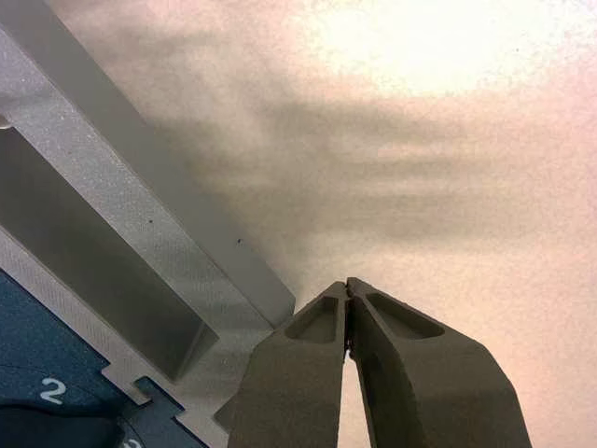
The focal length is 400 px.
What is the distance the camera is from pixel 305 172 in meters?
0.180

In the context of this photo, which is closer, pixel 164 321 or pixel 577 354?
pixel 164 321

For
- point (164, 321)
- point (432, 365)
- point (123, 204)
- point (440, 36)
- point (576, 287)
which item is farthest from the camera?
point (576, 287)

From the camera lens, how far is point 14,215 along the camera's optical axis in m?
0.104

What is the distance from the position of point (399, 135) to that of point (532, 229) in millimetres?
79

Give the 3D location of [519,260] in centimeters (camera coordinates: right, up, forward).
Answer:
(10.8, -1.8, 18.8)

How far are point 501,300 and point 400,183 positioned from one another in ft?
0.276

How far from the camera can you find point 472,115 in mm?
163

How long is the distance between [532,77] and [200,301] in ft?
0.501

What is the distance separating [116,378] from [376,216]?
0.122m

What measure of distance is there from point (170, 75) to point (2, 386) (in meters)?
0.125

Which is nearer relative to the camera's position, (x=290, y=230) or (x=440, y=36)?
(x=440, y=36)

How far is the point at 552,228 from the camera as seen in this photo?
0.180 m

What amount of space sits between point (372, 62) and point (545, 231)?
4.45 inches

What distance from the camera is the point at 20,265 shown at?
10.4cm

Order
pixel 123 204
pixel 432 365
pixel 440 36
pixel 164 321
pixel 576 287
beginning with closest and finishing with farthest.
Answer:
pixel 432 365
pixel 123 204
pixel 164 321
pixel 440 36
pixel 576 287

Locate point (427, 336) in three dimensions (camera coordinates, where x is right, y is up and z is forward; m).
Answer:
(0.030, -0.026, 0.090)

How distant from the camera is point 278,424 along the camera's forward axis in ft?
0.228

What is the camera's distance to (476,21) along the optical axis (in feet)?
0.489

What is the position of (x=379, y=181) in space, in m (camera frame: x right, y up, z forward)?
(0.037, 0.019, 0.178)

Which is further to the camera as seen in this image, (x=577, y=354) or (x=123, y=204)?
(x=577, y=354)

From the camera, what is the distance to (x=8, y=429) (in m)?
0.118

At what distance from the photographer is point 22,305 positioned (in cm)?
11.0
